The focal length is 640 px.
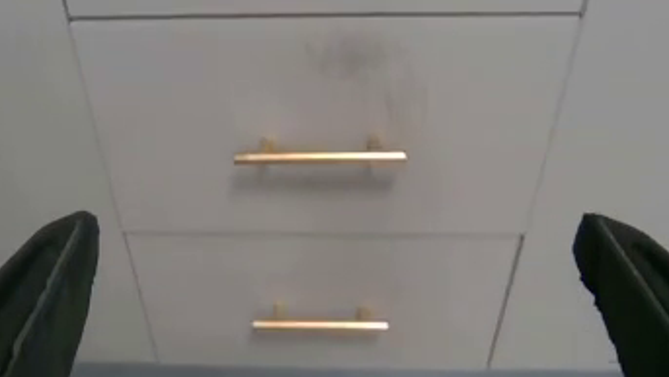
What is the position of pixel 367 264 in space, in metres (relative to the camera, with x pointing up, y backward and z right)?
(-0.085, -0.710, 0.036)

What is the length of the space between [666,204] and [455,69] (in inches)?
11.04

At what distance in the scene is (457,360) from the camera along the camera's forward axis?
32.87 inches

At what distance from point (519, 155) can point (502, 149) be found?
19 millimetres

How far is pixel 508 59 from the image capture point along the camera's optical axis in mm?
560

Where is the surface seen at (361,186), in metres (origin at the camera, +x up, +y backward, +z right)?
(0.001, -0.638, 0.026)

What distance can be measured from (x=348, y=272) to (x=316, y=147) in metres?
0.17

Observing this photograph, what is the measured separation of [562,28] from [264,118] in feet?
0.86

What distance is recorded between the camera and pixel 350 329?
0.76 meters

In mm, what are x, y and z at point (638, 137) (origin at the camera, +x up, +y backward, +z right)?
(46, -614, 281)

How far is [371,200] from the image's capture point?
2.132ft

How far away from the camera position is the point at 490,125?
600 millimetres

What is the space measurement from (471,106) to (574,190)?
0.15 metres

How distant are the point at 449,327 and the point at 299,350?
0.637 ft

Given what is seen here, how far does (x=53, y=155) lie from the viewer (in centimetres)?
59.5

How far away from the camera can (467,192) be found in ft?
2.13

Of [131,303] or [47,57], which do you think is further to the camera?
[131,303]

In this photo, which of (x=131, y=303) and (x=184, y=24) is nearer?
(x=184, y=24)

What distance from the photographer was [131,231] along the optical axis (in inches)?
26.00

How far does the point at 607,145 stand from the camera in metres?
0.62
